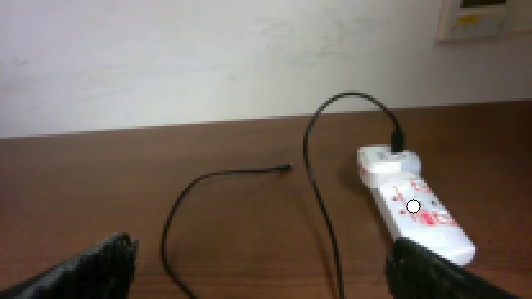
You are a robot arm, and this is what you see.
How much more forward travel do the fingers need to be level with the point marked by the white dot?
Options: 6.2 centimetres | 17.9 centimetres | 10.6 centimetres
17.9 centimetres
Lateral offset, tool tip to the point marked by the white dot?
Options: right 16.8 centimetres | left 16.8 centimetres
right 16.8 centimetres
